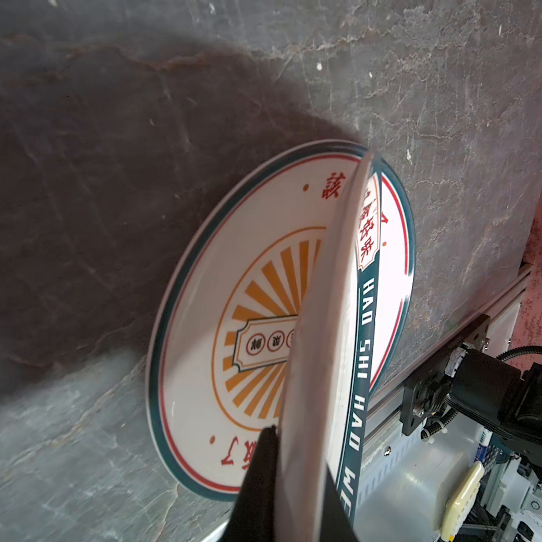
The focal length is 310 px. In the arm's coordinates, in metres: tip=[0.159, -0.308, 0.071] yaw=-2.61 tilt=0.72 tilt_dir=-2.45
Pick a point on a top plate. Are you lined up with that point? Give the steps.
Top plate: at (234, 296)
Spot straight below the gripper: (205, 354)
Error right in the image ≈ 0.016 m
Error up in the image ≈ 0.022 m
Image right, in the arm's axes = (cos(yaw), sin(yaw)) = (cos(-2.61), sin(-2.61)) = (-0.862, -0.507)
Image up, in the arm's axes = (-sin(yaw), cos(yaw)) = (0.507, -0.862)
Move = error right × image right + error up × image up = 0.016 × (-0.862, -0.507) + 0.022 × (0.507, -0.862) = (-0.003, -0.027) m
New position = tip + move = (0.159, -0.308) + (-0.003, -0.027) = (0.156, -0.335) m
Length of the move = √((-0.003)² + (-0.027)²) = 0.027 m
Lined up (within 0.02 m)? 0.027 ≥ 0.02, so no
